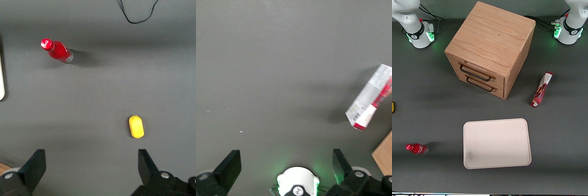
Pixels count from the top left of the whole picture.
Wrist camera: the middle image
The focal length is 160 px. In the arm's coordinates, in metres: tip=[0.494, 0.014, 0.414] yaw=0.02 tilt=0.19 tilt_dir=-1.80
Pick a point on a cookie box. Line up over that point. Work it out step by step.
Cookie box: pixel (375, 95)
Where the gripper would land: (298, 74)
Error right in the image ≈ 0.234 m
Error up in the image ≈ -0.046 m
Image right, in the arm's axes = (cos(yaw), sin(yaw)) = (cos(0.02), sin(0.02)) = (1.000, 0.020)
Image up, in the arm's axes = (-sin(yaw), cos(yaw)) = (-0.020, 1.000)
Move = error right × image right + error up × image up = 0.234 × (1.000, 0.020) + (-0.046) × (-0.020, 1.000) = (0.235, -0.041) m
New position = tip + move = (0.494, 0.014) + (0.235, -0.041) = (0.729, -0.027) m
Distance to move = √(0.235² + (-0.041)²) = 0.239 m
Lined up before moving (within 0.02 m)? 0.239 ≥ 0.02, so no
